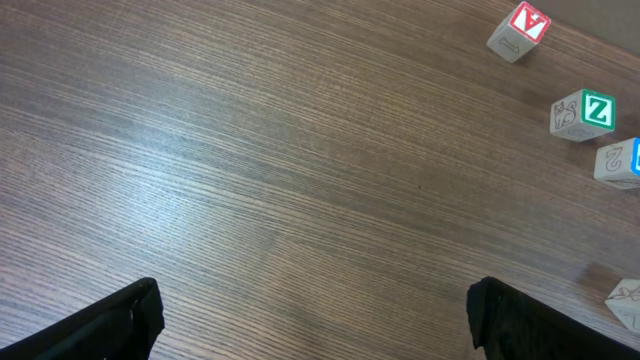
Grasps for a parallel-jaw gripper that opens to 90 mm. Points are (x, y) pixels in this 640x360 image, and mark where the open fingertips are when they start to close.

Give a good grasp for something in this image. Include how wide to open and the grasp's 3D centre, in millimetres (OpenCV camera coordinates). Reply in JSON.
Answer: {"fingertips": [[562, 154], [579, 87]], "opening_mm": 68, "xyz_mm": [216, -52, 278]}

